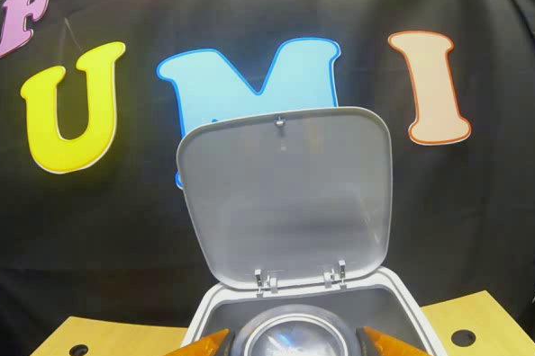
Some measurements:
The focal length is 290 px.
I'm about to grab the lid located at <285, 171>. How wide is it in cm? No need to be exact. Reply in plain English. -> I'd estimate 20 cm.
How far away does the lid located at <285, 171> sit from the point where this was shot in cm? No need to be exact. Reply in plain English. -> 26 cm from the camera.
